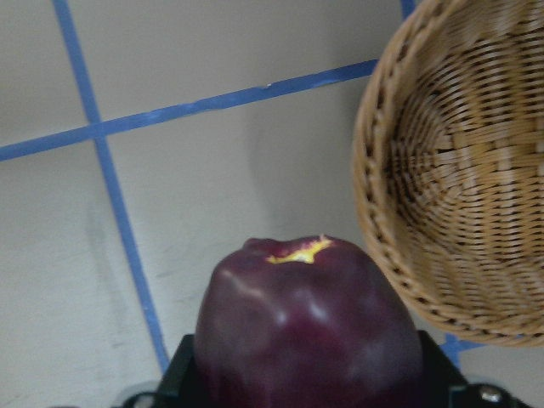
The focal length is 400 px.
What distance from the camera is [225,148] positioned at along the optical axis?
11.47 inches

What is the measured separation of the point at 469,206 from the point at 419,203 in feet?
0.12

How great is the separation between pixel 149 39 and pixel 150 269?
6.67 inches

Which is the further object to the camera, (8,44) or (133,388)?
(133,388)

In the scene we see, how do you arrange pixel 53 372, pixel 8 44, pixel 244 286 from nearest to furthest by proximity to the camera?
pixel 244 286
pixel 8 44
pixel 53 372

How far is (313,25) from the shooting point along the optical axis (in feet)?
0.91

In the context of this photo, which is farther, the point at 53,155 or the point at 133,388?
the point at 133,388

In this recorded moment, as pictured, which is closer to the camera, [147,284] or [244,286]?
[244,286]

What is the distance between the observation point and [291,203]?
30.1 cm

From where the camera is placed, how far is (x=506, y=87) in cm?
28.2

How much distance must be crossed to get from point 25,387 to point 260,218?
9.60 inches

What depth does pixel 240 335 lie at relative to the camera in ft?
0.39

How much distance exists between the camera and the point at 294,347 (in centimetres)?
11.3

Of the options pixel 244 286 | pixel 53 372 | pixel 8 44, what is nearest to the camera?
pixel 244 286

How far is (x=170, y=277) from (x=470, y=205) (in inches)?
9.28

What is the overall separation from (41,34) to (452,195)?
31.4cm

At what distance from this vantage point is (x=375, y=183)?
231 millimetres

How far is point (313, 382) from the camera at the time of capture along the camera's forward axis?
11.2 cm

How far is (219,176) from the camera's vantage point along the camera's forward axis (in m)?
0.29

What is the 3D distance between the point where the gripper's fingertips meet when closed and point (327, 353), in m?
0.05

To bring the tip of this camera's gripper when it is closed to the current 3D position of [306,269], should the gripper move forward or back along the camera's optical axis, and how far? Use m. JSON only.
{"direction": "back", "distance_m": 0.034}

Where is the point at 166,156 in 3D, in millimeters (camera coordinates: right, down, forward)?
(-79, -35, 291)

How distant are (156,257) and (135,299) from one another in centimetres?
3.9

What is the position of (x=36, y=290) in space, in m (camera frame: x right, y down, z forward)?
(-0.187, 0.068, 0.309)

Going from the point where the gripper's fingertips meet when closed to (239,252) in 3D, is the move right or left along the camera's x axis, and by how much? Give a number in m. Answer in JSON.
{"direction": "left", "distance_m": 0.025}

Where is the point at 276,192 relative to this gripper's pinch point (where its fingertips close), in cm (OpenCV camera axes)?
(-1.0, -6.6, 13.9)

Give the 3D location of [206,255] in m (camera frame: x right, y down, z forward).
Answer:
(-0.053, 0.040, 0.308)
